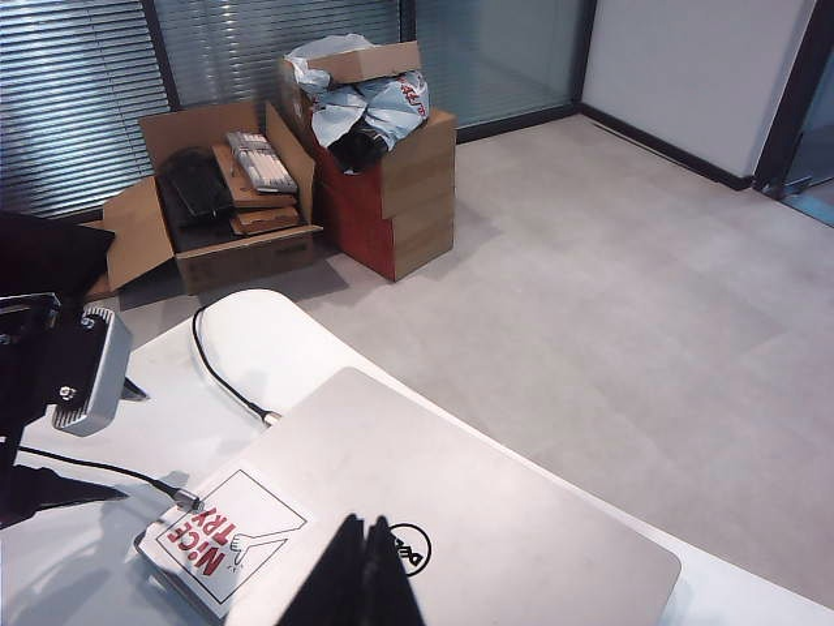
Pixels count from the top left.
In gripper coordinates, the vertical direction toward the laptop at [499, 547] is down.
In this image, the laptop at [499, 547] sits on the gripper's right.
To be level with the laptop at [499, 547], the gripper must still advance 213 millimeters.
